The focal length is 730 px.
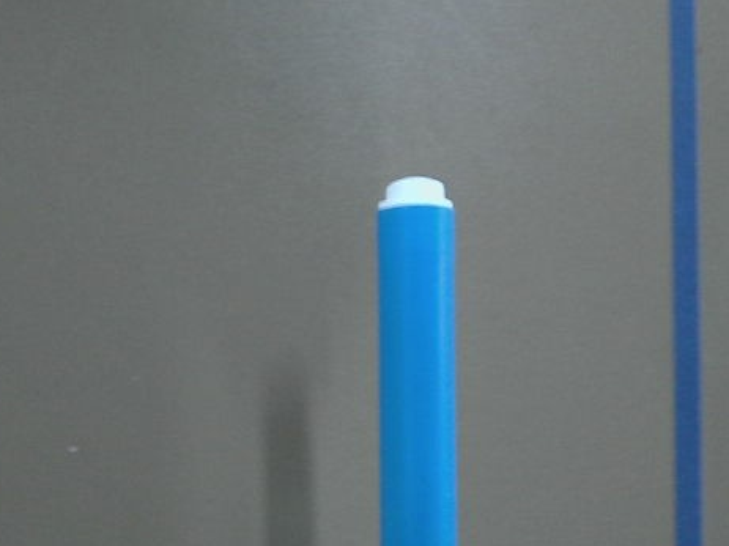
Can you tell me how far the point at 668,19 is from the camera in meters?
0.272

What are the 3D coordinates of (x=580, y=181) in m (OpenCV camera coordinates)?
(0.078, -0.033, 0.263)

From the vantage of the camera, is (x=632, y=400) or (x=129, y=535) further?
(x=632, y=400)

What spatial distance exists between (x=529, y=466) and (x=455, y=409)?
0.033m

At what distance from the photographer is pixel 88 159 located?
24.5cm

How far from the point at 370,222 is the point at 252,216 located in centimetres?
4.1

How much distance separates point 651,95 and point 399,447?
0.644 ft

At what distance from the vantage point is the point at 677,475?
10.12 inches

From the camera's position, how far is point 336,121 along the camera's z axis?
0.837ft

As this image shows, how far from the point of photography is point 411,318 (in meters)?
0.131

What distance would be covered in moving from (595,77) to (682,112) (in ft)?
0.114

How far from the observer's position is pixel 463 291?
25.5cm

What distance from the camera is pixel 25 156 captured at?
0.796 ft

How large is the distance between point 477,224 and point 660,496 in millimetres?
116

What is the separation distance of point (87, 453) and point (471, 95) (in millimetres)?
180

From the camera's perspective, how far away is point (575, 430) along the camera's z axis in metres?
0.256

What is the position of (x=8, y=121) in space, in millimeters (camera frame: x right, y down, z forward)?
(-120, -51, 243)

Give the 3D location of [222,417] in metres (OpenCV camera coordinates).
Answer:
(-0.047, 0.049, 0.242)

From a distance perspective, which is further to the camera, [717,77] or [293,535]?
[717,77]

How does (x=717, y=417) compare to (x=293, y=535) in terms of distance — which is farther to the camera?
(x=717, y=417)

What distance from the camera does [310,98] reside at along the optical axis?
255 mm
